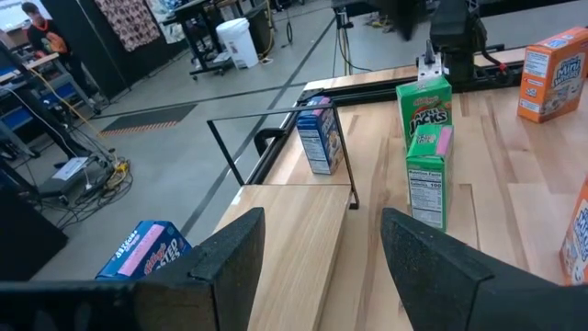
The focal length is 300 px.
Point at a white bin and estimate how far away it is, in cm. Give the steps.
Location: (233, 33)
Edges: (226, 47), (252, 40)
Span in the image = √((252 - 226)² + (47 - 40)²) = 27 px
Physical span ≈ 37.1 cm
Distance = focal length × physical span / span in the image = 300 × 37.1 / 27 = 412.2 cm
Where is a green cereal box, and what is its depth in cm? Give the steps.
Location: (424, 96)
Edges: (401, 117), (450, 107)
Span in the image = √((450 - 401)² + (117 - 107)²) = 50 px
Physical span ≈ 7.2 cm
Distance = focal length × physical span / span in the image = 300 × 7.2 / 50 = 43.2 cm
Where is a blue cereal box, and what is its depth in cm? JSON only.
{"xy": [317, 123], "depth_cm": 47.9}
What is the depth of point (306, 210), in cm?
42.7
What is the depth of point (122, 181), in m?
2.69
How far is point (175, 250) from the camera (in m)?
0.30
